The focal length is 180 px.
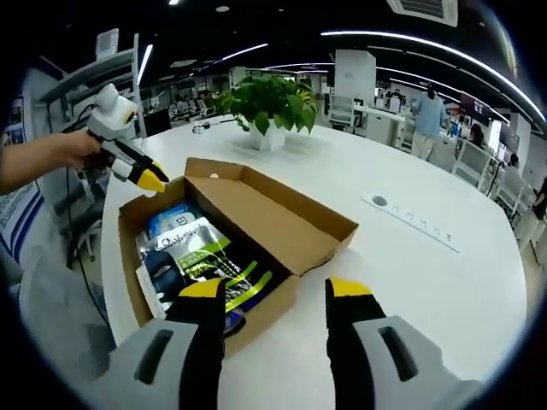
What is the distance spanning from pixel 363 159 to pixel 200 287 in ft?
2.209

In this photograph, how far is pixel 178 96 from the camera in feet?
16.661

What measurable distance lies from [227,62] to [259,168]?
699.4 centimetres

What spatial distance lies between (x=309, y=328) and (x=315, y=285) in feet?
0.217

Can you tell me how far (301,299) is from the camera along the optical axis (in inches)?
8.55

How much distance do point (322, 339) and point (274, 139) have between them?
63.2cm

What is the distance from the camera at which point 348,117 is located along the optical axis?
8.981 feet

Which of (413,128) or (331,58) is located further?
(331,58)

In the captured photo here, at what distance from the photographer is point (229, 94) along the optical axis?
55.7 cm

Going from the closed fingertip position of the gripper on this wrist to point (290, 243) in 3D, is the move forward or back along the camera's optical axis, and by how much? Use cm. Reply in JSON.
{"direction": "forward", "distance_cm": 8.8}

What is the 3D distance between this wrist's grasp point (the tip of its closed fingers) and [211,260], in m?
0.112

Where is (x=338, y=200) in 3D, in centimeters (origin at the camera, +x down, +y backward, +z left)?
(-0.4, -39.9, -14.9)

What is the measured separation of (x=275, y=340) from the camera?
17.0cm

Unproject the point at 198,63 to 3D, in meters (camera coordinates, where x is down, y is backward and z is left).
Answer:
(-4.848, -4.499, 2.643)

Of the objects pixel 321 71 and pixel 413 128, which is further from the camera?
pixel 321 71

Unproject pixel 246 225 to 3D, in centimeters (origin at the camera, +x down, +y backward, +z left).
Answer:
(2.9, -22.1, 3.4)

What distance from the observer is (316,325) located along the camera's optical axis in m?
0.183

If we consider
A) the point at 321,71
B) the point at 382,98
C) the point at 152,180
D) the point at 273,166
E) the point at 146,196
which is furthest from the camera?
the point at 321,71

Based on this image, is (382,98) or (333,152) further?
(382,98)

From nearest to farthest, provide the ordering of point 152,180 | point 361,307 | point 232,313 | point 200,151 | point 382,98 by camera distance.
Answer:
point 361,307 < point 232,313 < point 152,180 < point 200,151 < point 382,98

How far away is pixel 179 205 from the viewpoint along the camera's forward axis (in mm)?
335

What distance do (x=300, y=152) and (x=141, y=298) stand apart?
635 mm

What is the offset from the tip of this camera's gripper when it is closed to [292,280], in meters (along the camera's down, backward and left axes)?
(0.015, -0.023, -0.005)

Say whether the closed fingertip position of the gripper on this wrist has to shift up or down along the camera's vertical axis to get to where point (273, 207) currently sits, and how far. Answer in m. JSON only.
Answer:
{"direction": "up", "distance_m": 0.045}

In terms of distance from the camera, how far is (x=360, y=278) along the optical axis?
235 millimetres

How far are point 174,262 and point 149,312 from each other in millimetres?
74

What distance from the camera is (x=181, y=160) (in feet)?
2.126
